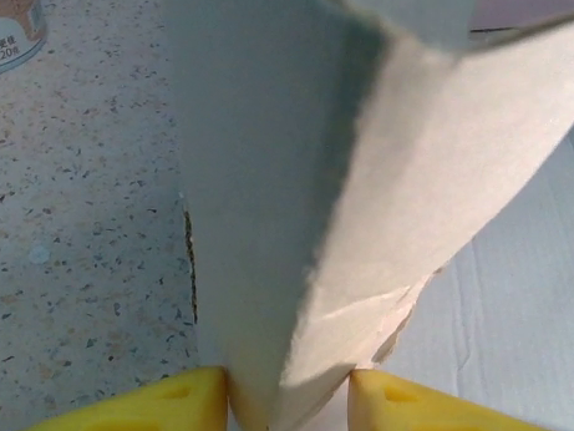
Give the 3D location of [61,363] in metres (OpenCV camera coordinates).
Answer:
(-0.069, 0.045, 0.147)

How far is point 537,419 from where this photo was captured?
0.15 metres

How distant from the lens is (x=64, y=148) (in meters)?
0.20

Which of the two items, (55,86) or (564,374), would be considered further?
(55,86)

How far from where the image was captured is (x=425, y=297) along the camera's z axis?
0.583ft

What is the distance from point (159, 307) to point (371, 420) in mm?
107

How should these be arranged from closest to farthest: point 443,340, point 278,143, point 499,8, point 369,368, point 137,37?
1. point 278,143
2. point 369,368
3. point 443,340
4. point 137,37
5. point 499,8

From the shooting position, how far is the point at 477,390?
0.16m

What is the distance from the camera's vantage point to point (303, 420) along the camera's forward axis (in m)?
0.10

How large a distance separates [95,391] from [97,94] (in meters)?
0.14

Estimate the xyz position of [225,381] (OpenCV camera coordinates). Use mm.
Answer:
(-11, 31, 89)

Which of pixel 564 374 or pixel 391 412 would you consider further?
pixel 564 374

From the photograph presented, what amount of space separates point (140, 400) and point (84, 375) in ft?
0.27

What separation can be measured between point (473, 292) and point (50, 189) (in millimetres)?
167

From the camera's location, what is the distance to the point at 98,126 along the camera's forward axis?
0.21 meters

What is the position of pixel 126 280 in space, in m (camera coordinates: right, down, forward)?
(-0.056, 0.023, 0.167)

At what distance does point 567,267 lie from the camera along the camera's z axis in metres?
0.19

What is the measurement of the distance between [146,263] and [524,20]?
0.29 meters

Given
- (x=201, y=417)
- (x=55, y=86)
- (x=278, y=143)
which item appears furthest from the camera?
(x=55, y=86)

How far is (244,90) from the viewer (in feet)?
0.16

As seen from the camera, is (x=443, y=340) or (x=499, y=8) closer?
(x=443, y=340)

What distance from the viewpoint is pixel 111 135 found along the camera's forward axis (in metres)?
0.21

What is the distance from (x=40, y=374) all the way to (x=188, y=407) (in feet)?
0.31
